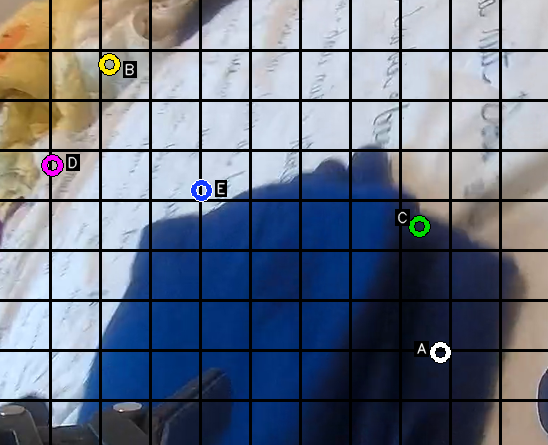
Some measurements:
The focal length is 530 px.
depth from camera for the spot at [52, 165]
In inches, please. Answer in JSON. {"value_in": 30}
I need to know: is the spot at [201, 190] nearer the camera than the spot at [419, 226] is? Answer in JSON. {"value": false}
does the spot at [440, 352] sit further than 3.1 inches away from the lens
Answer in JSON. {"value": true}
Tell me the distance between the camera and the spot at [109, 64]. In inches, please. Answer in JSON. {"value_in": 32}
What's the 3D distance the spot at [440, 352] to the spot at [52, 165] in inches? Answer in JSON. {"value_in": 29}
